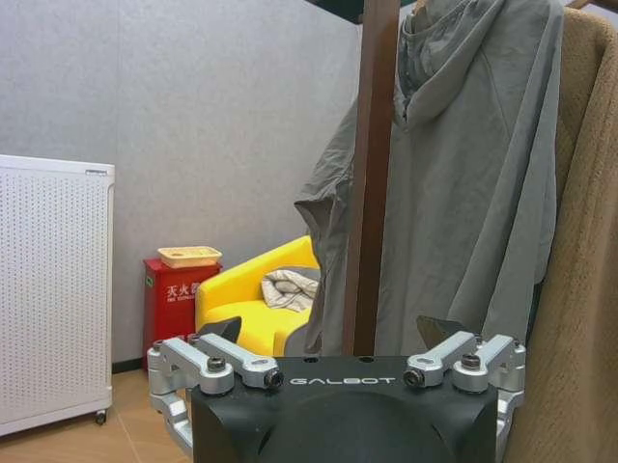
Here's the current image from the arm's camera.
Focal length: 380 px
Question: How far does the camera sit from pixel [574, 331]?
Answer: 0.35 m.

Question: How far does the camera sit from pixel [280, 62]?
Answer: 2.09 m.

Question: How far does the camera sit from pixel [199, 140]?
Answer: 1.84 m.

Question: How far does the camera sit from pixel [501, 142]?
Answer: 0.40 m.

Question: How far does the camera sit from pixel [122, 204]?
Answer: 1.65 m.

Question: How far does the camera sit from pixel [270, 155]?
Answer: 2.11 m.

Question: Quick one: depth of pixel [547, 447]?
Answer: 0.36 m.

